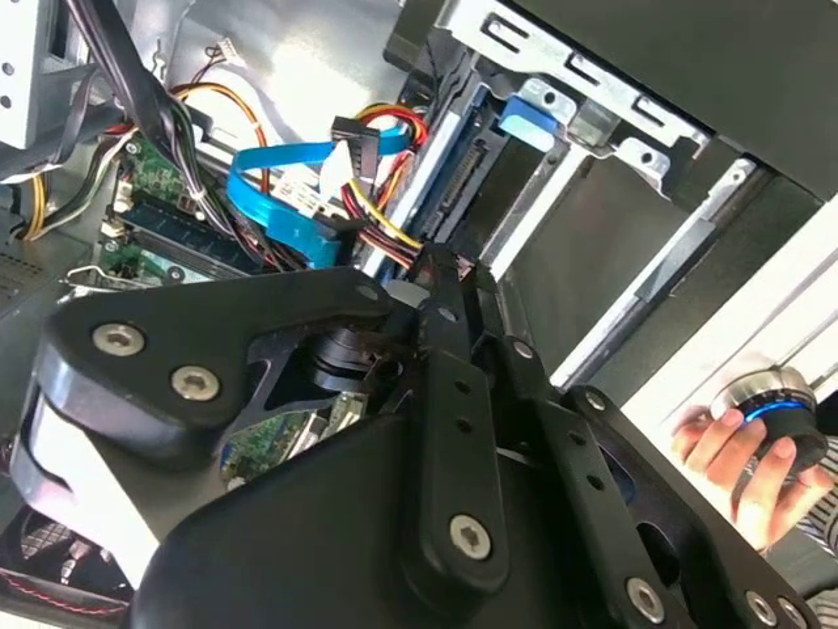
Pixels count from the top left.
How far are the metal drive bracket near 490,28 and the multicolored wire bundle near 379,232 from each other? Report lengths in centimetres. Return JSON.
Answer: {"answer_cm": 6.7}
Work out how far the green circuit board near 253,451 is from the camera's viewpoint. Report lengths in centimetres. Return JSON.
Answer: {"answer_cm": 44.0}
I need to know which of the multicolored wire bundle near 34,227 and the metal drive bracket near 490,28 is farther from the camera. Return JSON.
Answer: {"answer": "multicolored wire bundle"}
